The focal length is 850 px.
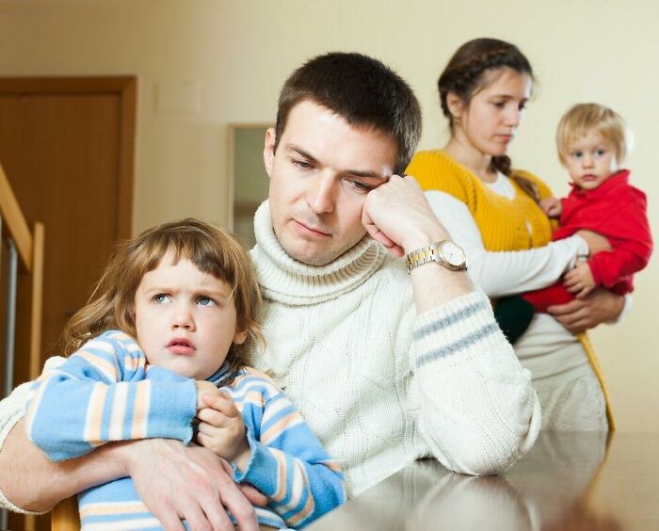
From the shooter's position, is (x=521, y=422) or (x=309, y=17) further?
(x=309, y=17)

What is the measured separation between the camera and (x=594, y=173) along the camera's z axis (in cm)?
252

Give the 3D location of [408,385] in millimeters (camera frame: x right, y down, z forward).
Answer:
(125, 191, 1352)

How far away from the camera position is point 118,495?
1.05 m

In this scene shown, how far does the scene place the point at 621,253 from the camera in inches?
88.8

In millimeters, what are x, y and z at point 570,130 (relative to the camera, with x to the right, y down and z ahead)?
(742, -415, 2615)

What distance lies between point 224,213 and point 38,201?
115cm

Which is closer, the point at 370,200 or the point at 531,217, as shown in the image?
the point at 370,200

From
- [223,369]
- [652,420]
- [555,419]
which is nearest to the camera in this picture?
[223,369]

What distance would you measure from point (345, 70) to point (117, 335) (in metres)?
0.53

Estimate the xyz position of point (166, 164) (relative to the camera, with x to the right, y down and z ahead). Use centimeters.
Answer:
(-92, -57, 478)

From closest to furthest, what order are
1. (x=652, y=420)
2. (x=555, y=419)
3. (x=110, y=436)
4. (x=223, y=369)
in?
(x=110, y=436) < (x=223, y=369) < (x=555, y=419) < (x=652, y=420)

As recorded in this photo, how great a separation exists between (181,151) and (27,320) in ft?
6.92

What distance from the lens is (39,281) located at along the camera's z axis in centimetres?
287

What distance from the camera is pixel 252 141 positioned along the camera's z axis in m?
4.68

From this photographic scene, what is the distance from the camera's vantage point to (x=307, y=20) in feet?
15.3

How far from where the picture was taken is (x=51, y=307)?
478 cm

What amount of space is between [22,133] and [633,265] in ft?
12.6

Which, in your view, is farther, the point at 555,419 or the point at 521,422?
the point at 555,419

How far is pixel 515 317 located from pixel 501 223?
9.3 inches

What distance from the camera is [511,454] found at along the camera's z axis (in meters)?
1.12

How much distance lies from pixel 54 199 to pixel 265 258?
151 inches

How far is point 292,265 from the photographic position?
1.34 meters
